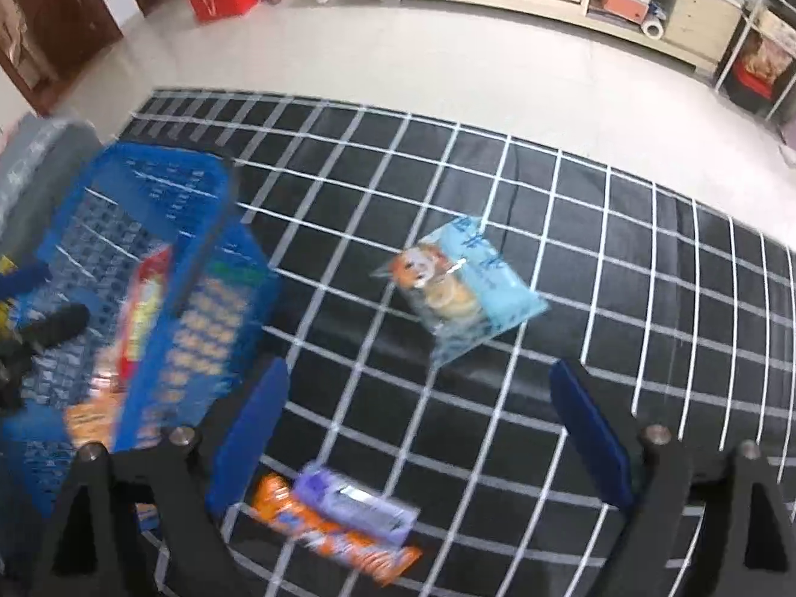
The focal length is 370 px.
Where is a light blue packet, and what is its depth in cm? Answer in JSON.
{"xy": [465, 295], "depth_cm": 23.6}
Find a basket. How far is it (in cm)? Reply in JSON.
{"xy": [177, 186], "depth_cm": 23.3}
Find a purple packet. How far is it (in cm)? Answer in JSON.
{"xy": [357, 505], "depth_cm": 19.4}
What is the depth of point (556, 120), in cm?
93.8
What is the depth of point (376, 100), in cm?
101.4
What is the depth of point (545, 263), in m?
0.281
